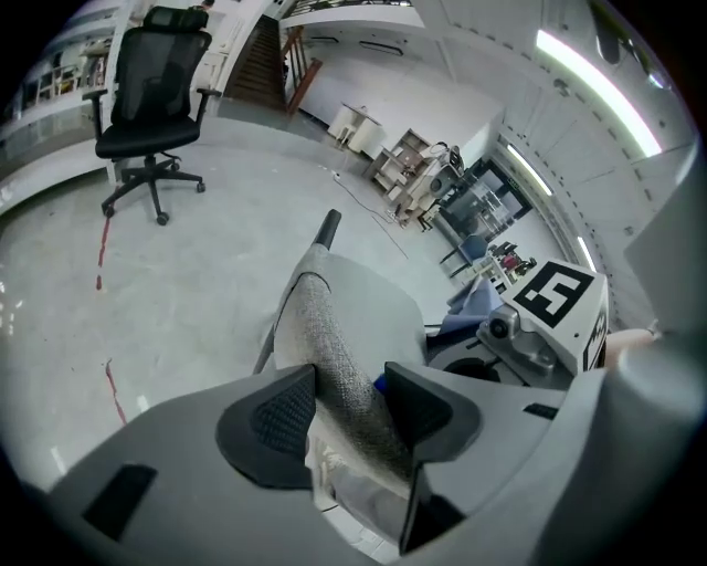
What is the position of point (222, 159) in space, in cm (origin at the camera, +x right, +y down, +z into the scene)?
(-116.7, -113.0, 107.3)

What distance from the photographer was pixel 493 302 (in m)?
0.485

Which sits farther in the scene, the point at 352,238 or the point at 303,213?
the point at 352,238

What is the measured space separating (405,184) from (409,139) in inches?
41.99

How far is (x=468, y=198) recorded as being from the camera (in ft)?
13.058

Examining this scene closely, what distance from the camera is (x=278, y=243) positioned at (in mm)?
964

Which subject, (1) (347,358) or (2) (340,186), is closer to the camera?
(1) (347,358)

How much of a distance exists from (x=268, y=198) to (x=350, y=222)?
0.802 meters

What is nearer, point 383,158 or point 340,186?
point 340,186

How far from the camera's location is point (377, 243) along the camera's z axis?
1692 millimetres

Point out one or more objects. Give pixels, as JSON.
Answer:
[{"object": "black office chair", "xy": [156, 87]}]

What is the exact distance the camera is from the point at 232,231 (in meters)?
0.813

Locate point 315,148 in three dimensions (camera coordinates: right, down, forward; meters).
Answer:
(-0.501, -1.895, 1.926)

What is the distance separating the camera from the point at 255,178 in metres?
1.185

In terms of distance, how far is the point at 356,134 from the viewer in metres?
2.659

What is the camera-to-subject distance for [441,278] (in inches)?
89.39

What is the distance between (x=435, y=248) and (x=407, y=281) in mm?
1839

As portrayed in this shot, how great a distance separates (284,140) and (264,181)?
935 millimetres
